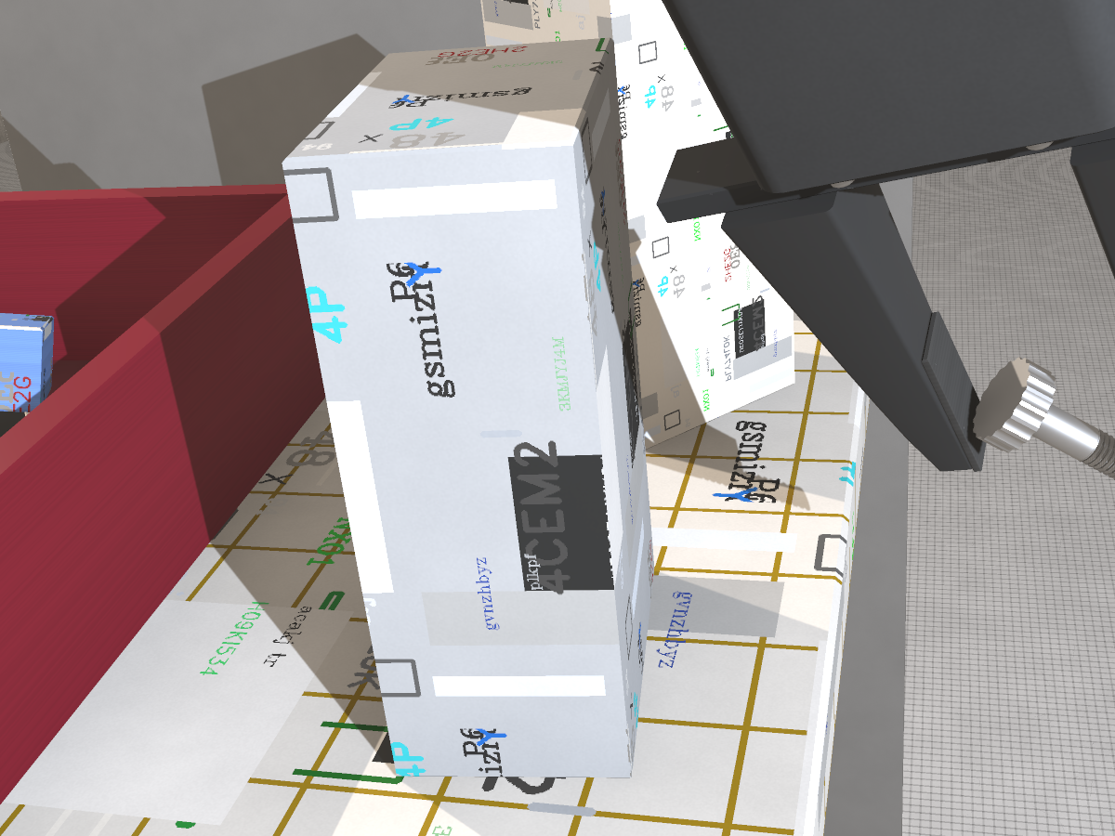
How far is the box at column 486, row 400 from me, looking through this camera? ~30.2 cm
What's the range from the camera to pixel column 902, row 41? ~22.0 cm
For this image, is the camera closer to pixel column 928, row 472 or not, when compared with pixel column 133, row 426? no
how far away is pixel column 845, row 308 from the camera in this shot ~27.5 cm
